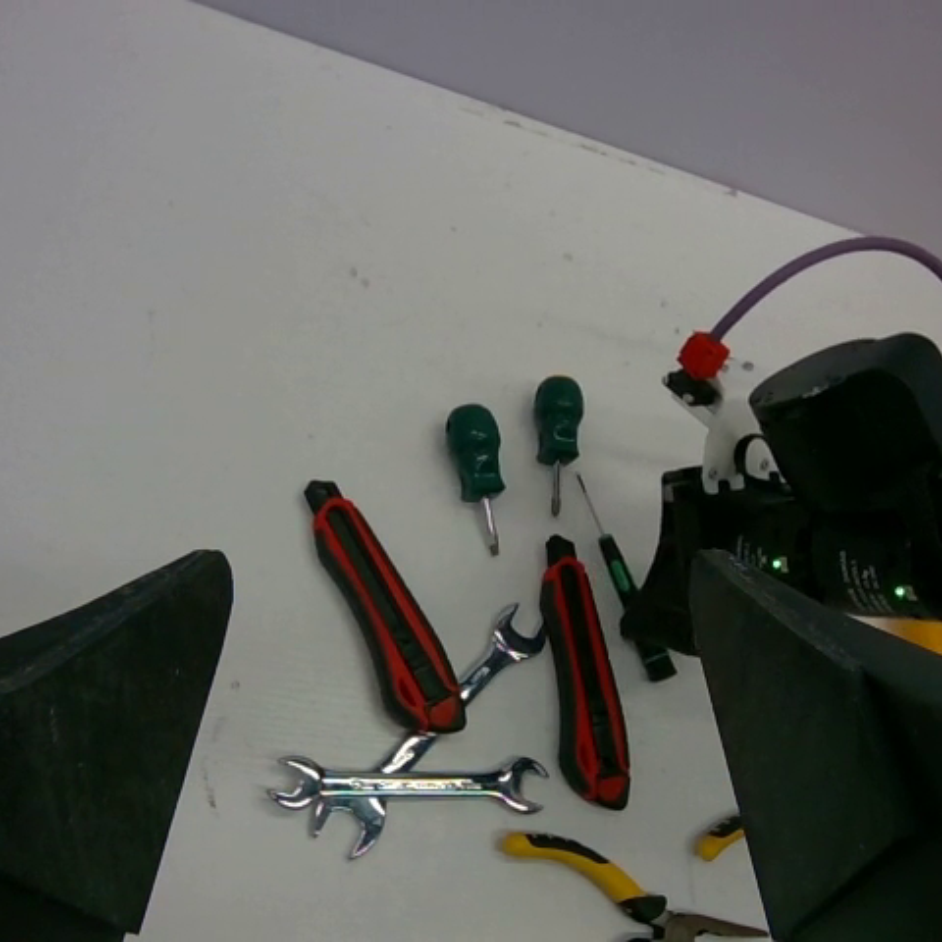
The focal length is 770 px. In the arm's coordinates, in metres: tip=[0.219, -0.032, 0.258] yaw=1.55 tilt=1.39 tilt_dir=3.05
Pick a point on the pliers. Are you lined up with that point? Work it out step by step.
Pliers: at (646, 907)
Where the gripper would land if lowered straight down: (288, 759)
Error right in the image ≈ 0.190 m
Error up in the image ≈ -0.066 m
Image right, in the arm's axes = (cos(yaw), sin(yaw)) = (cos(1.55), sin(1.55)) = (0.021, 1.000)
Image up, in the arm's axes = (-sin(yaw), cos(yaw)) = (-1.000, 0.021)
Move = error right × image right + error up × image up = 0.190 × (0.021, 1.000) + (-0.066) × (-1.000, 0.021) = (0.070, 0.189) m
New position = tip + move = (0.219, -0.032) + (0.070, 0.189) = (0.289, 0.157) m
Distance to move = √(0.070² + 0.189²) = 0.202 m
Lined up (within 0.02 m)? 0.202 ≥ 0.02, so no
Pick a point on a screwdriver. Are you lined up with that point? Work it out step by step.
Screwdriver: at (558, 397)
Where the gripper would land if lowered straight down: (288, 759)
Error right in the image ≈ 0.145 m
Error up in the image ≈ 0.232 m
Image right, in the arm's axes = (cos(yaw), sin(yaw)) = (cos(1.55), sin(1.55)) = (0.021, 1.000)
Image up, in the arm's axes = (-sin(yaw), cos(yaw)) = (-1.000, 0.021)
Move = error right × image right + error up × image up = 0.145 × (0.021, 1.000) + 0.232 × (-1.000, 0.021) = (-0.229, 0.150) m
New position = tip + move = (0.219, -0.032) + (-0.229, 0.150) = (-0.010, 0.118) m
Distance to move = √((-0.229)² + 0.150²) = 0.274 m
Lined up (within 0.02 m)? 0.274 ≥ 0.02, so no
